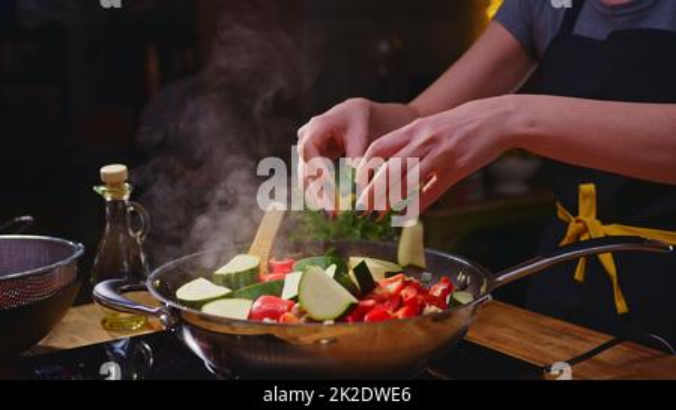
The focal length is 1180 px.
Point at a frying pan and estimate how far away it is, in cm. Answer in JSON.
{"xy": [337, 337], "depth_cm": 100.1}
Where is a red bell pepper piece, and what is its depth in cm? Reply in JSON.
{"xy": [269, 308], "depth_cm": 110.6}
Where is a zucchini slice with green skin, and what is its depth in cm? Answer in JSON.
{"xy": [326, 266], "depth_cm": 118.4}
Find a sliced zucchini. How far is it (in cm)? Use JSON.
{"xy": [200, 293], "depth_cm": 115.5}
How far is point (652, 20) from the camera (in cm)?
144.9
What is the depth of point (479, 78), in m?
1.611
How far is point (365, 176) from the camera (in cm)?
116.4
